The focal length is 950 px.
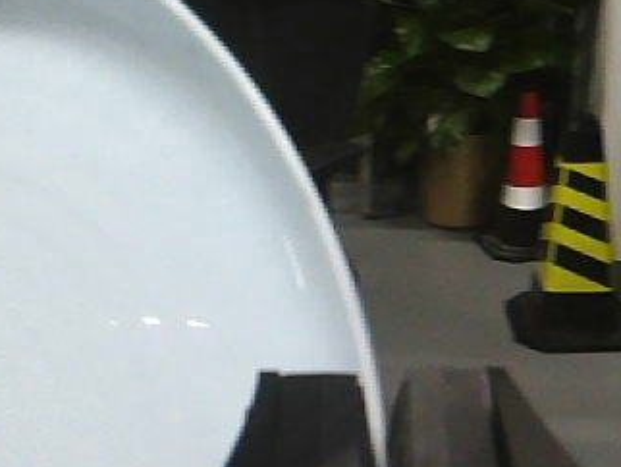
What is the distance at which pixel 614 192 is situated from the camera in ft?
8.515

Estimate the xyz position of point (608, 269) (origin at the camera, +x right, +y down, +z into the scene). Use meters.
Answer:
(0.756, 0.091, 2.390)

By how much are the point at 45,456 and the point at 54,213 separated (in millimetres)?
41

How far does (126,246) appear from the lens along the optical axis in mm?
166

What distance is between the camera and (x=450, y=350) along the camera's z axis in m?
2.436

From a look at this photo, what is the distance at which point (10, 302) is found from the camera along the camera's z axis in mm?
173

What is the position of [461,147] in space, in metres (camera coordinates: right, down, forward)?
(0.489, -0.278, 3.046)

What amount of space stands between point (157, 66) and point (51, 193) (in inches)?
1.20

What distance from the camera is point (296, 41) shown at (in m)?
1.897

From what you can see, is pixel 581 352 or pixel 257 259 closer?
pixel 257 259

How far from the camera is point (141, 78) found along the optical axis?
165 millimetres

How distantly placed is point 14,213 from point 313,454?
0.100 metres

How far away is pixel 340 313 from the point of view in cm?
14.4

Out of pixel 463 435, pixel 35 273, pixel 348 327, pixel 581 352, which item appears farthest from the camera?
pixel 581 352

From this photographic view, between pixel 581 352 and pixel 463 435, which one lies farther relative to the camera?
pixel 581 352

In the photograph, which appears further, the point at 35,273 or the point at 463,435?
the point at 35,273

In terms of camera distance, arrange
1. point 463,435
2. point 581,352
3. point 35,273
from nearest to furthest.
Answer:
point 463,435 < point 35,273 < point 581,352

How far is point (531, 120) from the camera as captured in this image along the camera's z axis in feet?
9.319

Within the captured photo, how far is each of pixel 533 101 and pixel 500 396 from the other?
2.835m

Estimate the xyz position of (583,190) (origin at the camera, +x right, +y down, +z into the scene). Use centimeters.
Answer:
(68.2, -10.8, 234.7)

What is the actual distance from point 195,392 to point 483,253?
2909 millimetres

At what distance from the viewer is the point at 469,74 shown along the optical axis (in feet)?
9.096

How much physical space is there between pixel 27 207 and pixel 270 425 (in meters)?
0.092
